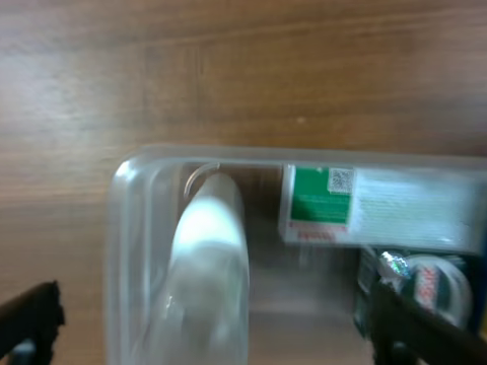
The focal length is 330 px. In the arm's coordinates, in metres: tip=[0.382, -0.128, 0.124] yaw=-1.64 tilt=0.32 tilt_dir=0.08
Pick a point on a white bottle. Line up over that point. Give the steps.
White bottle: pixel (198, 327)
Spot straight below the gripper: (224, 204)
Offset right in the picture: about -0.004 m
Offset up in the picture: about -0.006 m
Picture right, in the arm's axes = (cos(yaw), sin(yaw)) = (cos(-1.64), sin(-1.64)) = (-0.069, -0.998)
Picture up, in the arm's axes = (-sin(yaw), cos(yaw)) = (0.998, -0.069)
Move = offset right * picture right + offset up * picture up = -0.004 * (-0.069, -0.998) + (-0.006) * (0.998, -0.069) = (-0.006, 0.004) m
Goal = tip + move = (0.382, -0.128) + (-0.006, 0.004) = (0.376, -0.124) m
Distance to move = sqrt((-0.006)^2 + 0.004^2) = 0.007 m
Already lined up (within 0.02 m)? 0.007 < 0.02, so yes
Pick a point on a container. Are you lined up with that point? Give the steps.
Container: pixel (303, 275)
Spot straight below the gripper: (224, 204)
Offset right in the picture: about 0.058 m
Offset up in the picture: about -0.050 m
Picture right, in the arm's axes = (cos(yaw), sin(yaw)) = (cos(-1.64), sin(-1.64)) = (-0.069, -0.998)
Picture up, in the arm's axes = (-sin(yaw), cos(yaw)) = (0.998, -0.069)
Move = offset right * picture right + offset up * picture up = 0.058 * (-0.069, -0.998) + (-0.050) * (0.998, -0.069) = (-0.054, -0.054) m
Goal = tip + move = (0.382, -0.128) + (-0.054, -0.054) = (0.328, -0.182) m
Distance to move = sqrt((-0.054)^2 + (-0.054)^2) = 0.076 m
Lined up (within 0.02 m)? 0.076 >= 0.02, so no
